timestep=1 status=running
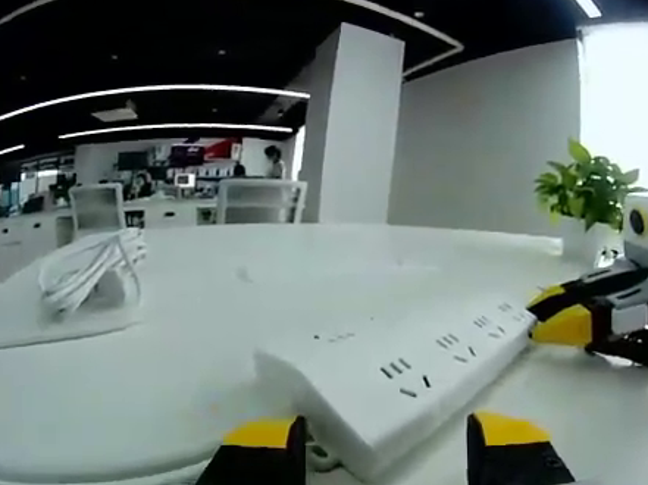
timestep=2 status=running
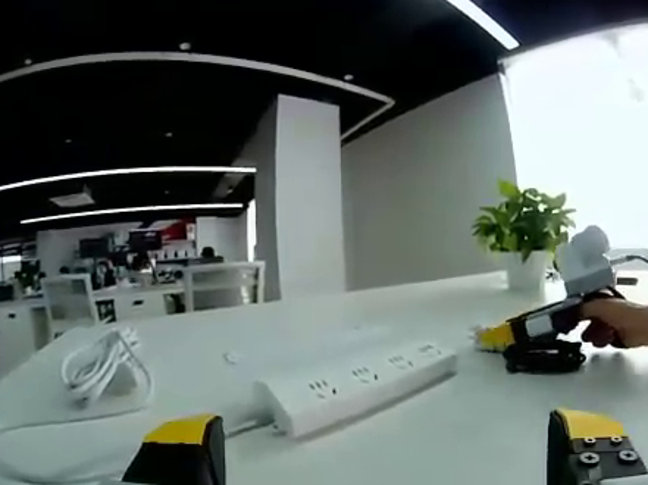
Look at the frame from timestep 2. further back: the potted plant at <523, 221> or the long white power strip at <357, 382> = The potted plant.
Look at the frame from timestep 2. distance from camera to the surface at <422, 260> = 2.90 metres.
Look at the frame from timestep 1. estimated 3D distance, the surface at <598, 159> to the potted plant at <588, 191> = 0.15 metres.
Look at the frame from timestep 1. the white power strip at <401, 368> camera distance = 0.13 metres.
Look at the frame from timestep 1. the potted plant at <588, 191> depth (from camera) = 0.60 metres.
